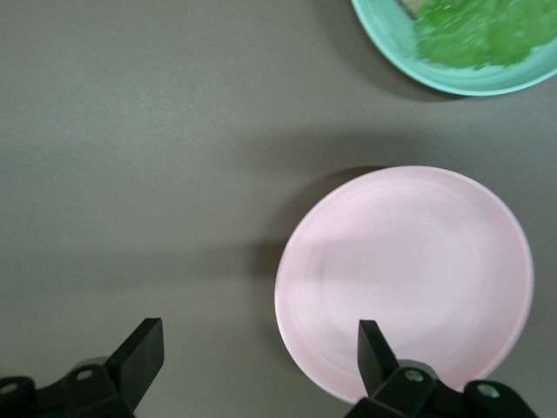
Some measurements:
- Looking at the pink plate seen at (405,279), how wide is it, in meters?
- around 0.20 m
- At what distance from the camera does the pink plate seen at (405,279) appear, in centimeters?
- around 28 cm
